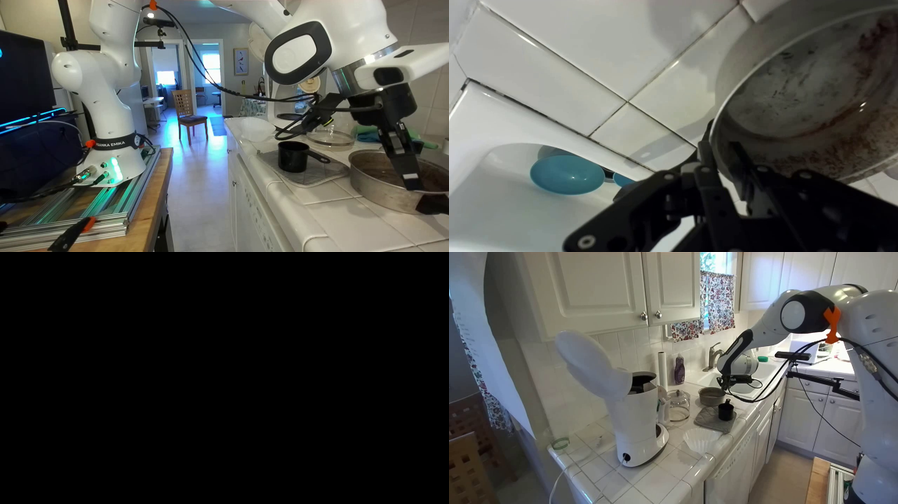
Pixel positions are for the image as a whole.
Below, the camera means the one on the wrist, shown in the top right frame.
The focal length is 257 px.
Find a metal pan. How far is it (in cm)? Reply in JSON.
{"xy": [799, 84], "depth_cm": 21.1}
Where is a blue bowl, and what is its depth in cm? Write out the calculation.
Pixel: (568, 174)
Edges: (530, 174), (604, 174)
Size in pixels = 604 - 530 = 74 px
Actual size ≈ 14.6 cm
Depth = focal length · actual size / size in pixels = 257 · 14.6 / 74 = 50.7 cm
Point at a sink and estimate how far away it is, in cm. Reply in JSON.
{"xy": [512, 119], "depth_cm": 21.0}
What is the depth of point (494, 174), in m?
0.518
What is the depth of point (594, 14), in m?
0.160
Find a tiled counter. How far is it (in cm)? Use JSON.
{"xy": [666, 98], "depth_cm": 21.4}
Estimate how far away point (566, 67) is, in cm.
18.4
